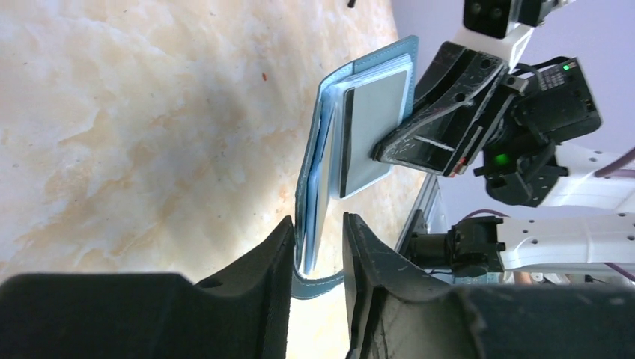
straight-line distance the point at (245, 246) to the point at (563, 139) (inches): 12
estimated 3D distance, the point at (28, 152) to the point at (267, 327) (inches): 6
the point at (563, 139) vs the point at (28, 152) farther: point at (563, 139)
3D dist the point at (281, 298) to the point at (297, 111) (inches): 10
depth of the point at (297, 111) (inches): 13
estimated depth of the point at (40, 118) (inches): 6
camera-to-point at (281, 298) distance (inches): 4
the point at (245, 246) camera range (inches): 10
